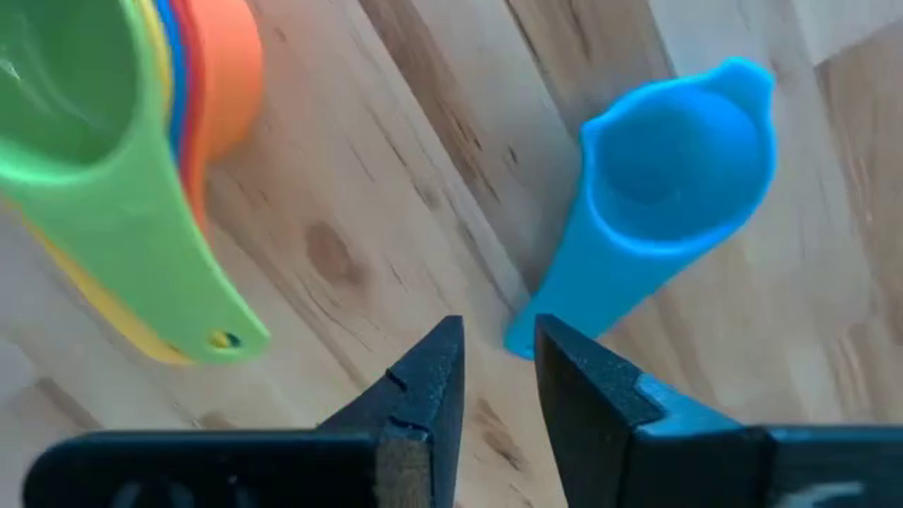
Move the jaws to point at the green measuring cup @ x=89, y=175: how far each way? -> I'd say 105 millimeters to the left and 34 millimeters up.
